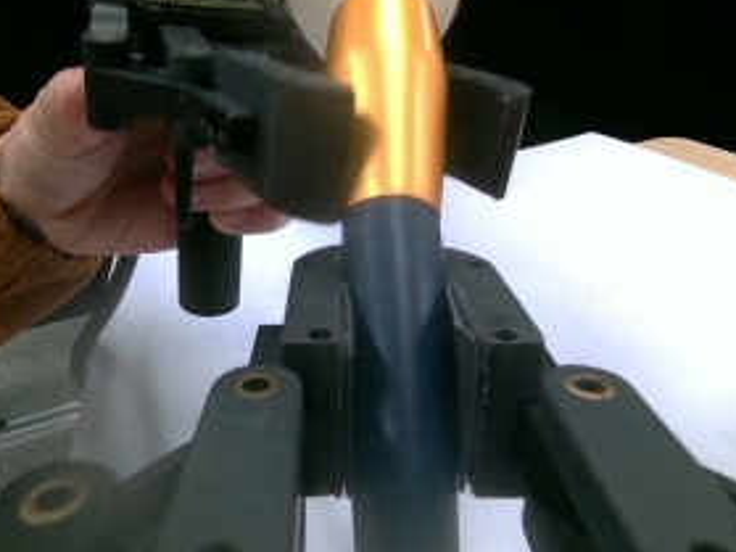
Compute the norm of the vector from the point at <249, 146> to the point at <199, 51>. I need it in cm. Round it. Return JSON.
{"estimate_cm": 3}
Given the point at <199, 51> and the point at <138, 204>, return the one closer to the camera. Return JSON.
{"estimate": "point at <199, 51>"}
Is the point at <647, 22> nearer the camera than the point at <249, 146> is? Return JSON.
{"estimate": false}
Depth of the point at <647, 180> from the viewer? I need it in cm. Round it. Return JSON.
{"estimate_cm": 49}
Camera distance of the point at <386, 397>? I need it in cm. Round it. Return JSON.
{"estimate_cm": 8}
